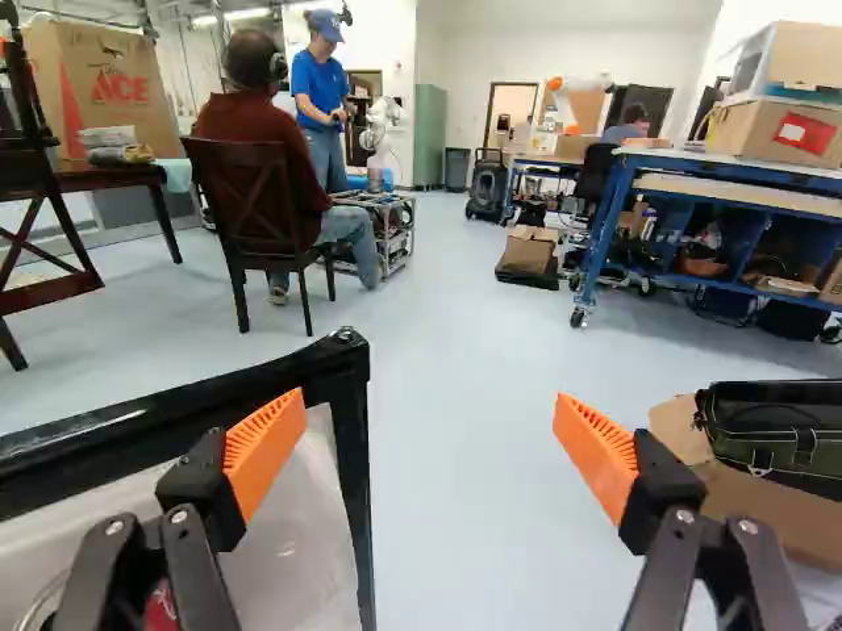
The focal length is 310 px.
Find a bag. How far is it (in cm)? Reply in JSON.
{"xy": [776, 429], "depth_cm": 79.0}
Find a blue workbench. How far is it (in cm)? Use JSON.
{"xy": [613, 217], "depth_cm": 176.8}
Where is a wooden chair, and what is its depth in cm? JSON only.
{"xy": [257, 217], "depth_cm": 136.2}
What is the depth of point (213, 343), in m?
1.54
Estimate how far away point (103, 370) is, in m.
1.31
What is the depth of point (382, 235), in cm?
228.0
